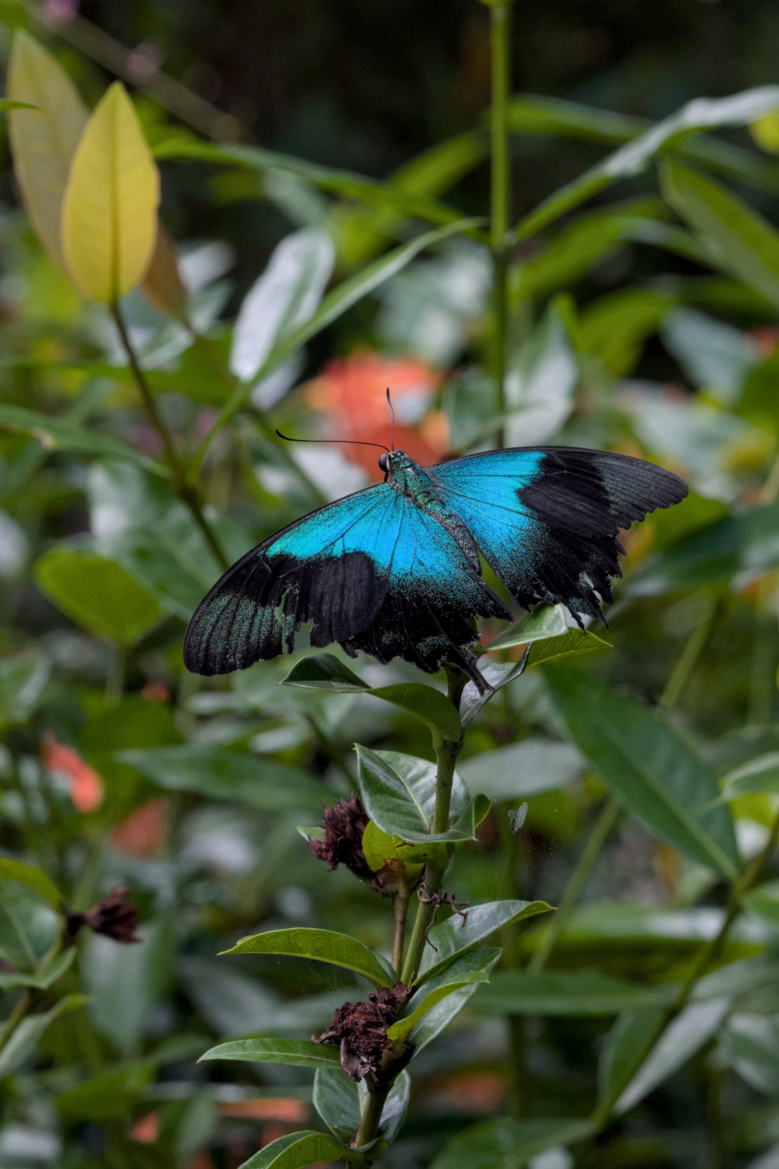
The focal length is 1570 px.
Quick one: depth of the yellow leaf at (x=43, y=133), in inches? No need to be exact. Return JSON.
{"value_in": 15}
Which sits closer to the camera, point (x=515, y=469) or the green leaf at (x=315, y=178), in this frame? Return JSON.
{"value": "point (x=515, y=469)"}
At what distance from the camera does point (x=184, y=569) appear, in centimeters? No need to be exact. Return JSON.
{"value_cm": 44}
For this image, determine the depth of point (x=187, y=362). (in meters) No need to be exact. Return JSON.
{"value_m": 0.46}
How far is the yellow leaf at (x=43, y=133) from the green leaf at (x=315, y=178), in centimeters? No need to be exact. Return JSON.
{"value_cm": 8}
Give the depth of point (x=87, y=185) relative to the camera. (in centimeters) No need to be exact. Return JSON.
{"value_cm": 36}
